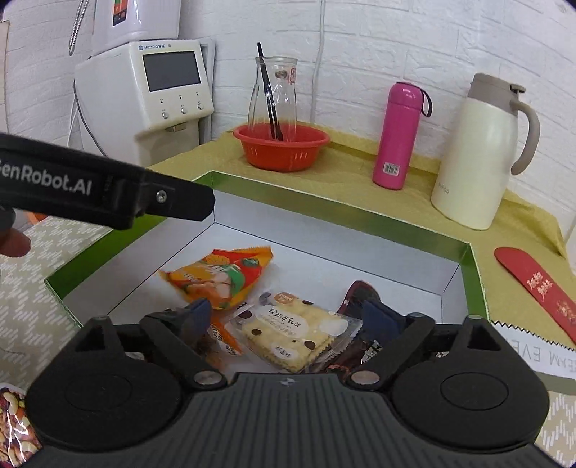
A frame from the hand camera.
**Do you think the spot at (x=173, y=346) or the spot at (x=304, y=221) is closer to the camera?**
spot at (x=173, y=346)

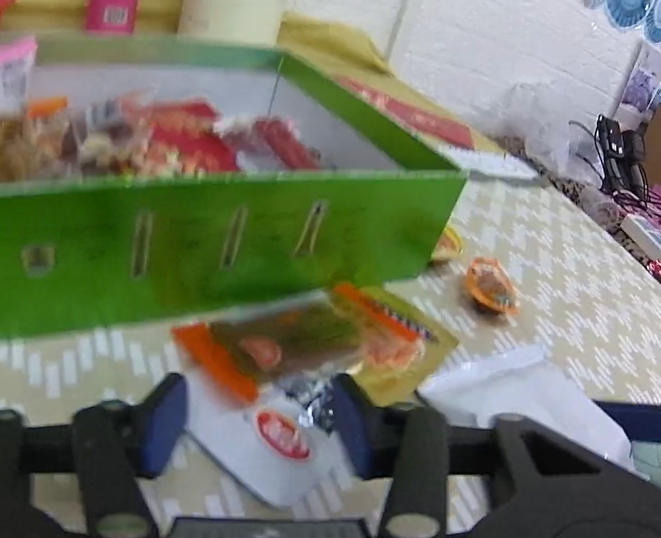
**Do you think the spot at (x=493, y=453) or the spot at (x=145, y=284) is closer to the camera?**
spot at (x=493, y=453)

